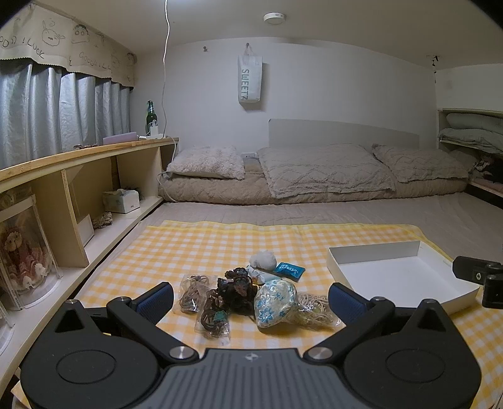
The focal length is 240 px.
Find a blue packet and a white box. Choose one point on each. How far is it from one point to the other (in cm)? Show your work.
Blue packet: pixel (292, 271), depth ≈ 55.2 cm
White box: pixel (121, 200), depth ≈ 85.7 cm
Gap across the image ≈ 66.9 cm
Depth gap = 85.7 − 55.2 = 30.5 cm
Distance = √(gap across the image² + depth gap²) = √(66.9² + 30.5²) = 73.5 cm
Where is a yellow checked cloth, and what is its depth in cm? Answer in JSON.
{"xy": [168, 252], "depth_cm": 64.2}
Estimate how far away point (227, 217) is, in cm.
93.7
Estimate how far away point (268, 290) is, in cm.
40.9
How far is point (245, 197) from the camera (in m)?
1.078
